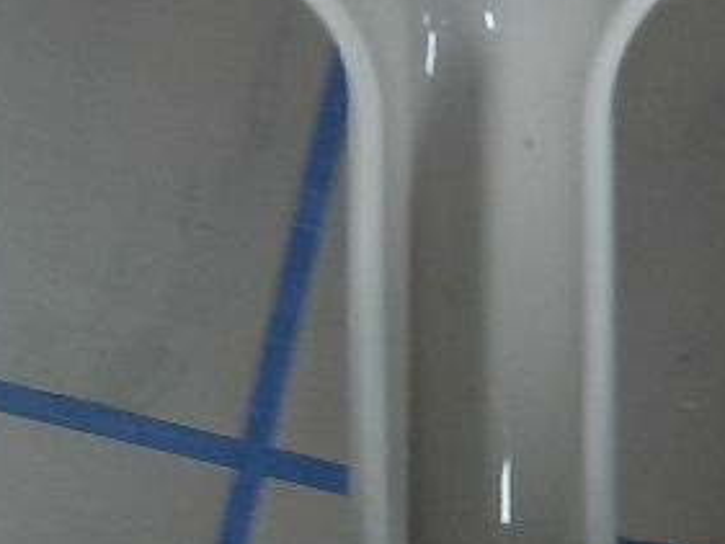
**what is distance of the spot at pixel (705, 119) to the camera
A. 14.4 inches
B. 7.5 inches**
A. 14.4 inches

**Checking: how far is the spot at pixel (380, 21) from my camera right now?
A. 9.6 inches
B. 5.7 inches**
B. 5.7 inches

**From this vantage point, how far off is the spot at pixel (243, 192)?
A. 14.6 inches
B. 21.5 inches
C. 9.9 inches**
A. 14.6 inches

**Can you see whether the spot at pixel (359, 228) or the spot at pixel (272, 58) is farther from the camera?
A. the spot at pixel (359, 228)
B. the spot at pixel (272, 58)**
B. the spot at pixel (272, 58)

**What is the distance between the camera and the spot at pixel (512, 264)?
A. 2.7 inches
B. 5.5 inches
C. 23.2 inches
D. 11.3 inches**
B. 5.5 inches

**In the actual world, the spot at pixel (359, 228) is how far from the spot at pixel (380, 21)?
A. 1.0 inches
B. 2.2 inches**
A. 1.0 inches

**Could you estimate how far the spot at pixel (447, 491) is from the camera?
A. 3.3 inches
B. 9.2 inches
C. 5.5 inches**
C. 5.5 inches

